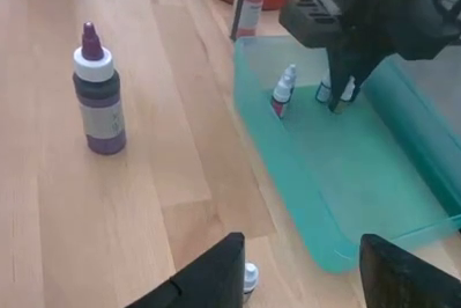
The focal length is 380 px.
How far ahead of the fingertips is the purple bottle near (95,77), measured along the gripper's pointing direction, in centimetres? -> 19.9
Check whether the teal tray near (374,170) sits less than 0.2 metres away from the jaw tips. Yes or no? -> No
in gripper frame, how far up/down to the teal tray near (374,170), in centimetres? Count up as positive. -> -6.7
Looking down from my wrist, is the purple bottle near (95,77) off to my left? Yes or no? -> Yes
